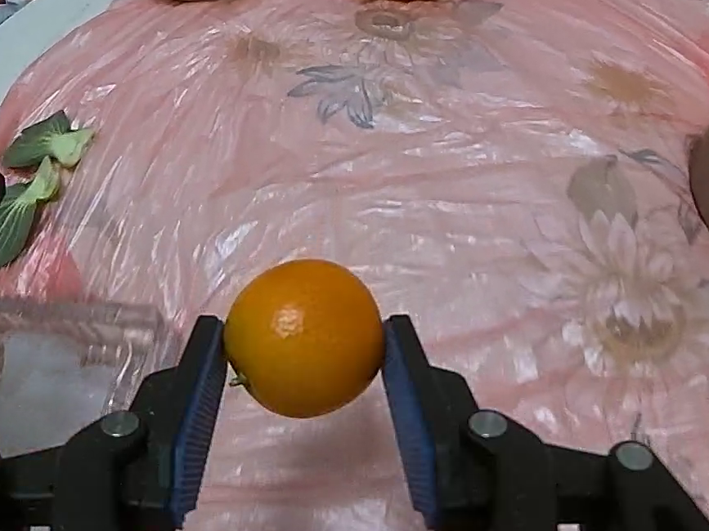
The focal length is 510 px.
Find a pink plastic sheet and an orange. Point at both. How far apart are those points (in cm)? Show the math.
Pink plastic sheet: at (482, 149), depth ≈ 28.8 cm
Orange: at (305, 333), depth ≈ 10.3 cm
Gap in the image plane ≈ 12.2 cm
Depth gap = 28.8 - 10.3 = 18.5 cm
Total distance = √(gap in the image plane² + depth gap²) = √(12.2² + 18.5²) = 22.2 cm
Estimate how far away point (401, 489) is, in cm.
16.6
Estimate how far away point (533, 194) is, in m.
0.260
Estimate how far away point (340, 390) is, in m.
0.103
